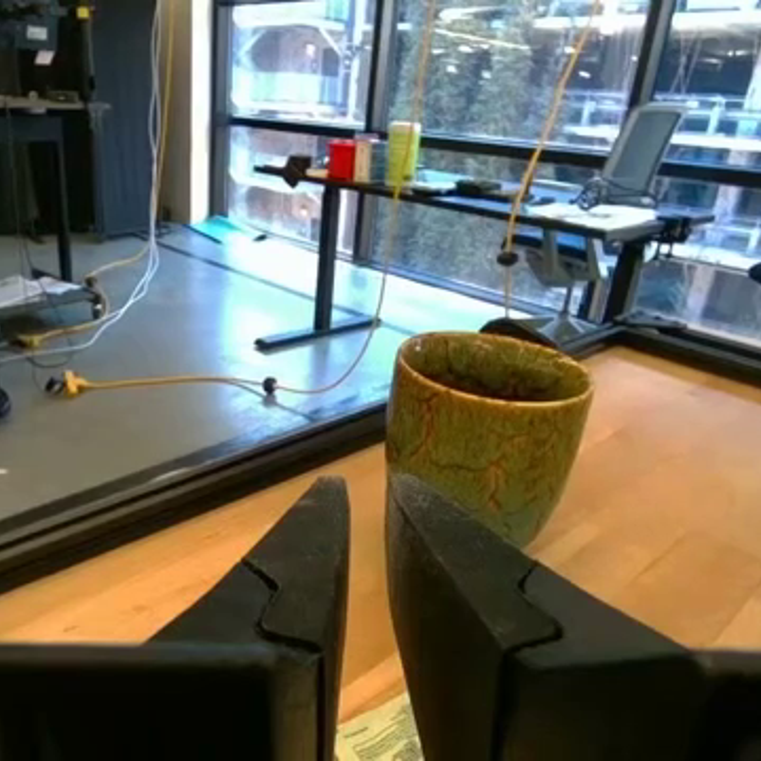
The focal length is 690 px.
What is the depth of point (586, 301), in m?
2.687
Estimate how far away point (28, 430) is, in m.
2.402
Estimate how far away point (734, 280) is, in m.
3.133
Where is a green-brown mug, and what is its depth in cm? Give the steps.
Location: (487, 415)
Endpoints: (389, 406), (574, 458)
Apparent size = √((574 - 389)² + (458 - 406)²) = 192 px
Physical size ≈ 9.4 cm
Distance = focal length × physical size / apparent size = 690 × 9.4 / 192 = 33.8 cm
